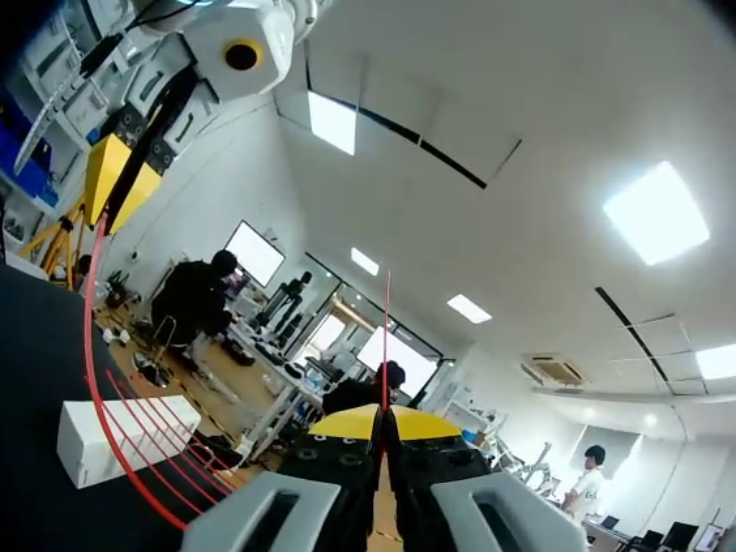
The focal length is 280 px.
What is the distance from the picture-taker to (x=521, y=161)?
1431mm

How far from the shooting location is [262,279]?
2412 mm

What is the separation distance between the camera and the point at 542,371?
140.07 inches

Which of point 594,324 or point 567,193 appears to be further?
point 594,324

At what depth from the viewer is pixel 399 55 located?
131.3 cm

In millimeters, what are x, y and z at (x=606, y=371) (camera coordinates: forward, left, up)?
(2306, -2955, -1162)

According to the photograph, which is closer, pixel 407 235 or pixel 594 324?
pixel 594 324

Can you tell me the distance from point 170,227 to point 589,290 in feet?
13.414

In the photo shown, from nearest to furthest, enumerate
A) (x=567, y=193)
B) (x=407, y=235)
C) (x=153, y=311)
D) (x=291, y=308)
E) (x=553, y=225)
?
1. (x=567, y=193)
2. (x=153, y=311)
3. (x=553, y=225)
4. (x=407, y=235)
5. (x=291, y=308)

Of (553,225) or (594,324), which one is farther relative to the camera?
(594,324)

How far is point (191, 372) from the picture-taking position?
6.819 feet

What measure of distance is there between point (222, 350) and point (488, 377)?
14.655 ft

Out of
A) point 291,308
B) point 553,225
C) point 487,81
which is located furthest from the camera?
point 291,308

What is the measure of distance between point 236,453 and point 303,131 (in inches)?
119.41

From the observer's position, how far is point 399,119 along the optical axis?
1.832 metres

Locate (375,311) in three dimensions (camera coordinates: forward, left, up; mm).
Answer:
(5598, -144, -719)

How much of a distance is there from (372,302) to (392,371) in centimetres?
400.2

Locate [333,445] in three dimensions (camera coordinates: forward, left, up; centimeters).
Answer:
(6.8, 1.1, -4.9)

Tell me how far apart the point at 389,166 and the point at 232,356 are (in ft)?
10.662

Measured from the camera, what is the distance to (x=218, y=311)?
1690 millimetres

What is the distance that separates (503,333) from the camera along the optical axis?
11.695ft

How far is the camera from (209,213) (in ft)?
9.327

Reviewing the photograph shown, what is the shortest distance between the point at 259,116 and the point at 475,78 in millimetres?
2337
